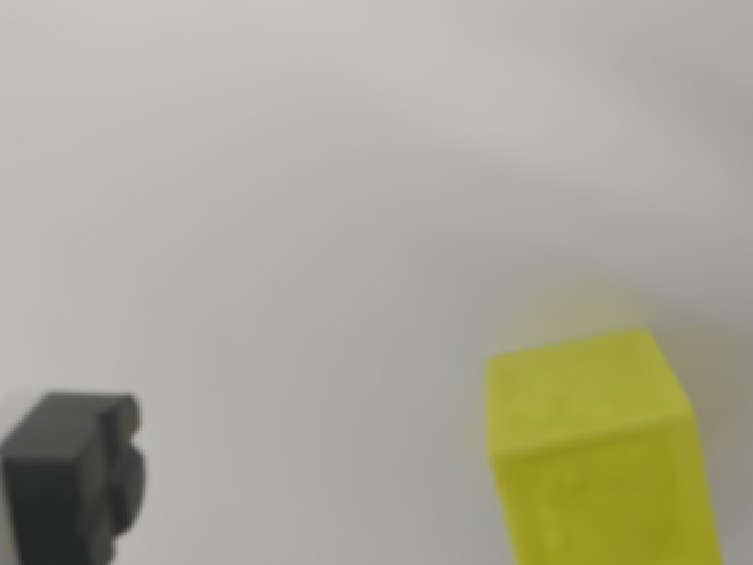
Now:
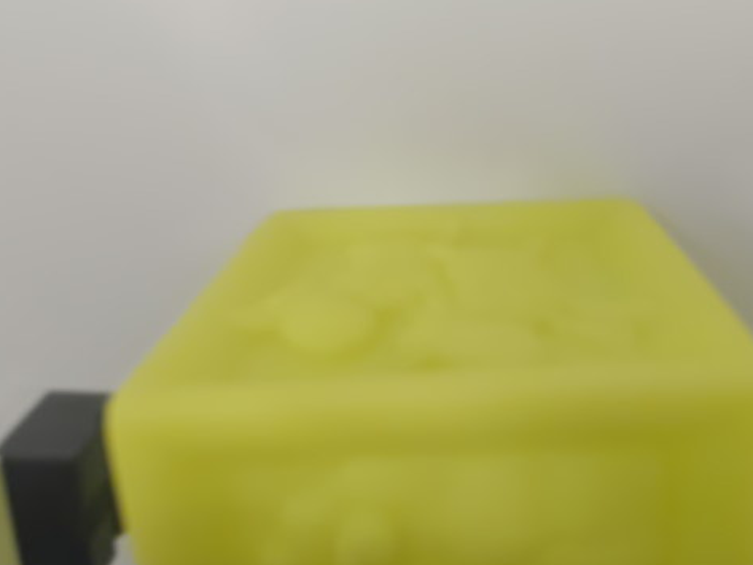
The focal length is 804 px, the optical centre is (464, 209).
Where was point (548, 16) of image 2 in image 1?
[600, 262]
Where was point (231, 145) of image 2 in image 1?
[477, 334]
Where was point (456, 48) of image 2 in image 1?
[564, 280]
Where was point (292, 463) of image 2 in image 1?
[553, 457]
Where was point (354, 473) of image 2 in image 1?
[573, 456]
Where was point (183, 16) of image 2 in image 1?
[452, 288]
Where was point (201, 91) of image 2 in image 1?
[462, 315]
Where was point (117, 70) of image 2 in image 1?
[427, 313]
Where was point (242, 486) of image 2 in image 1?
[539, 466]
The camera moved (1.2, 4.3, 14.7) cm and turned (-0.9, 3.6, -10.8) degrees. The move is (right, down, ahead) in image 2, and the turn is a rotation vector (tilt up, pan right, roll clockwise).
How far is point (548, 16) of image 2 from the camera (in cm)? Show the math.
In image 1: (600, 262)
Lens distortion: small
Without the rotation = (600, 262) rotated by (0.9, -3.6, 10.8) degrees = (538, 269)
Shift in y = 269 - 16 = 253 px
Pixels from centre = 269 - 209 = 60 px
Depth = (focal length * move down - pixels from centre * move ahead) / shift = (804 * 4.3 - 60 * 14.7) / 253 = (3457.2 - 882) / 253 = 2575.2 / 253 = 10.2 cm
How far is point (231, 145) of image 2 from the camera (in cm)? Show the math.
In image 1: (477, 334)
Lens distortion: small
Without the rotation = (477, 334) rotated by (0.9, -3.6, 10.8) degrees = (404, 317)
Shift in x = 404 - 231 = 173 px
Pixels from centre = 404 - 464 = -60 px
Depth = (focal length * move right - pixels from centre * move ahead) / shift = (804 * 1.2 - (-60) * 14.7) / 173 = (964.8 - (-882)) / 173 = 1846.8 / 173 = 10.7 cm
